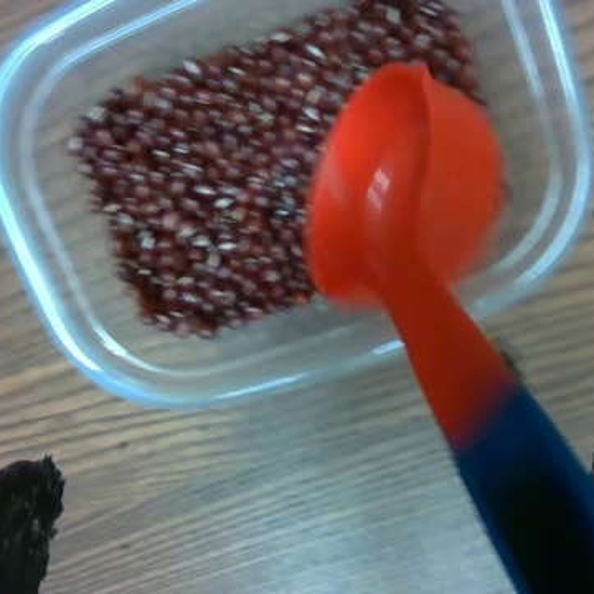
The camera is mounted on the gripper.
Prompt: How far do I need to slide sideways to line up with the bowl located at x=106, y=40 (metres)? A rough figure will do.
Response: Left 0.06 metres.

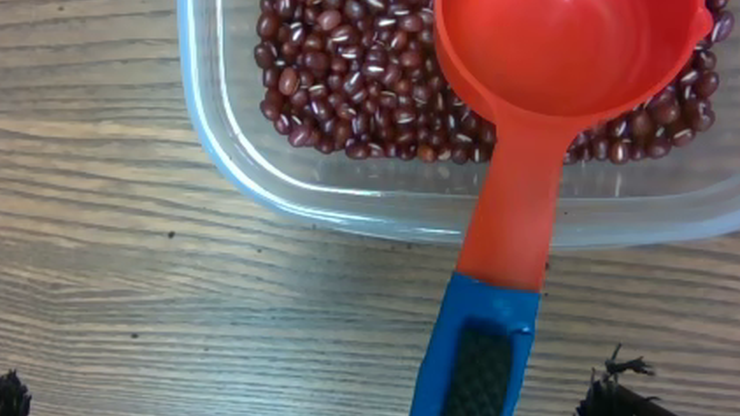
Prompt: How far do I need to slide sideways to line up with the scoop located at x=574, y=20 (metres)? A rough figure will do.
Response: Right 0.07 metres.

